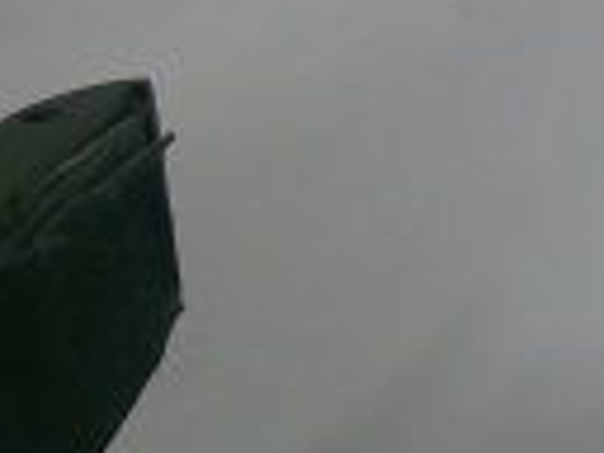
Measured from the camera, the spot at pixel x=526, y=219 is 14.8 centimetres away.
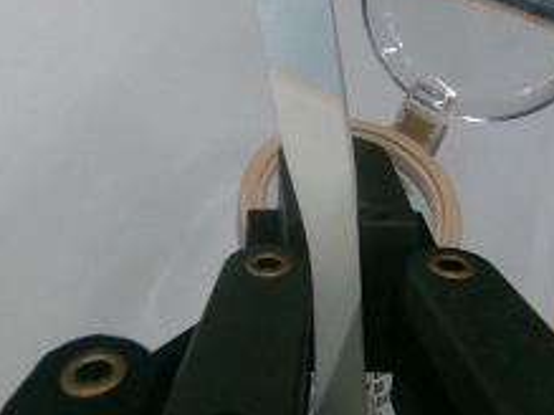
Measured from the camera, the spot at pixel x=431, y=54 is 19.5 centimetres away.
